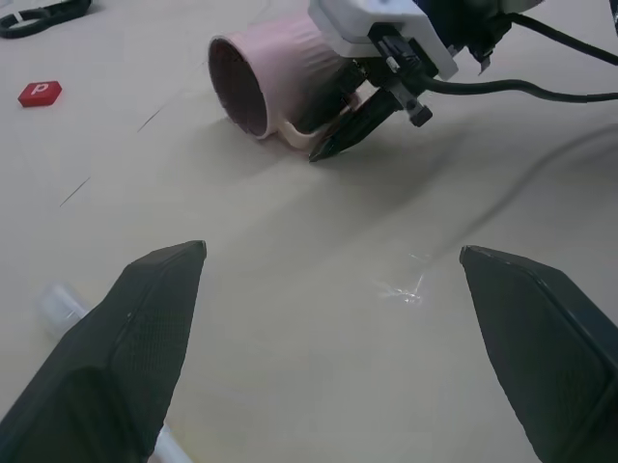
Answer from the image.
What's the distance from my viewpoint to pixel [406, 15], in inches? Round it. approx. 8 in
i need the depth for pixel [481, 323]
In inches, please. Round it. approx. 4 in
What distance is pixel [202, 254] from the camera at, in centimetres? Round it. approx. 10 cm
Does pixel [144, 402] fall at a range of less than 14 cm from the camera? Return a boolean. true
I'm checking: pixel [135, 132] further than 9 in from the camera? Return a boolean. true
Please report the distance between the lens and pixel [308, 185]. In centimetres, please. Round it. approx. 29 cm
